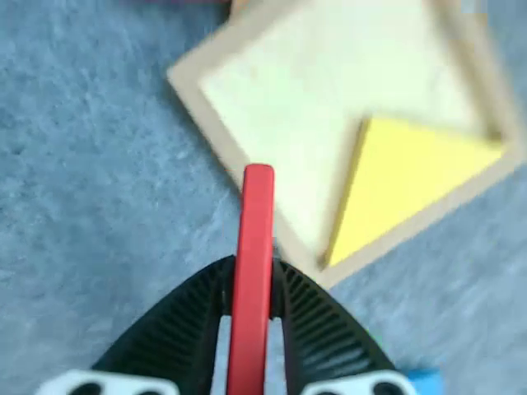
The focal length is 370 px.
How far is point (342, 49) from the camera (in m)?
0.156
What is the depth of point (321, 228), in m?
0.178
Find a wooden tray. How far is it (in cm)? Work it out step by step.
Location: (218, 123)
Edge pixels: (232, 178), (485, 15)
Size in the image = sqrt((485 - 232)^2 + (178 - 15)^2) = 301 px
True size: about 12.9 cm
Depth = focal length * true size / size in the image = 370 * 12.9 / 301 = 15.9 cm
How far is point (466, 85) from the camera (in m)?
0.160
